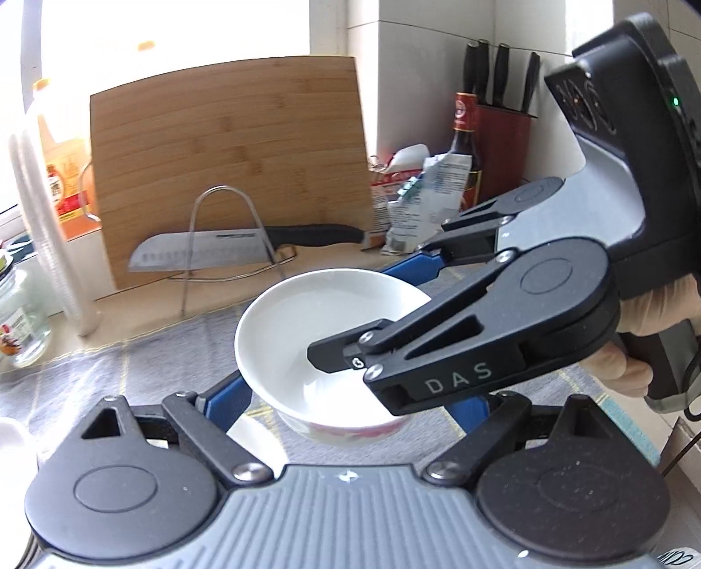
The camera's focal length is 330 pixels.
Taking depth into account, what's the distance between point [500, 33] and point [154, 315]?
around 73.4 cm

Taking depth into account, what's the distance between point [481, 347] and point [578, 338]?
around 2.7 cm

Taking depth into account, what's the distance between point [314, 80] and point [514, 134]?
around 32.3 cm

Point [162, 233] is how far from the camera?
around 33.5 cm

depth from camera for point [500, 33]
around 42.9 cm

Where along the depth axis is point [481, 347], counting from the camera?
around 8.2 cm

